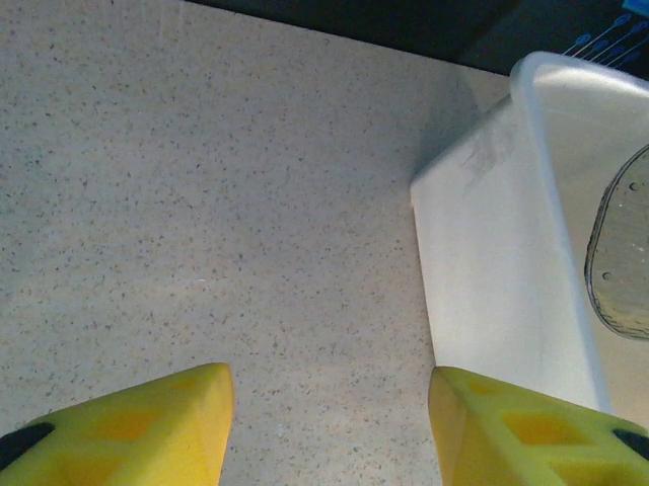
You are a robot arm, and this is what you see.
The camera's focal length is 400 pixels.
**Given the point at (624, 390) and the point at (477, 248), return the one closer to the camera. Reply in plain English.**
the point at (477, 248)

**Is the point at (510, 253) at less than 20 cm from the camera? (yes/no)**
no

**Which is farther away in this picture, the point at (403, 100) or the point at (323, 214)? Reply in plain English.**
Farther: the point at (403, 100)

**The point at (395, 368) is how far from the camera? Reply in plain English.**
The point at (395, 368) sits about 38.4 cm away.

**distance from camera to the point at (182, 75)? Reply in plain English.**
37.3 cm.

